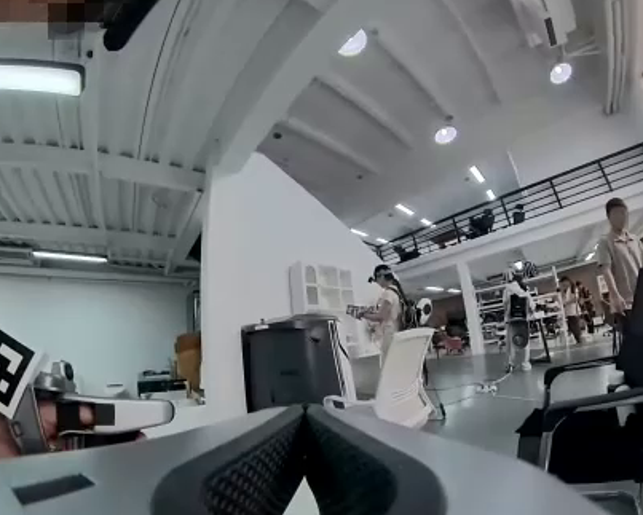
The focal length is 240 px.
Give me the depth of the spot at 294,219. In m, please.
3.462m.

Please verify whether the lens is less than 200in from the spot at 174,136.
Yes.

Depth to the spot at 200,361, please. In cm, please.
209.2cm.

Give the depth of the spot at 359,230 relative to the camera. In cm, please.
869.4cm.

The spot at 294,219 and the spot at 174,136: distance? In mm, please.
1937mm.

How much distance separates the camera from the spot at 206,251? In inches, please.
65.3in.

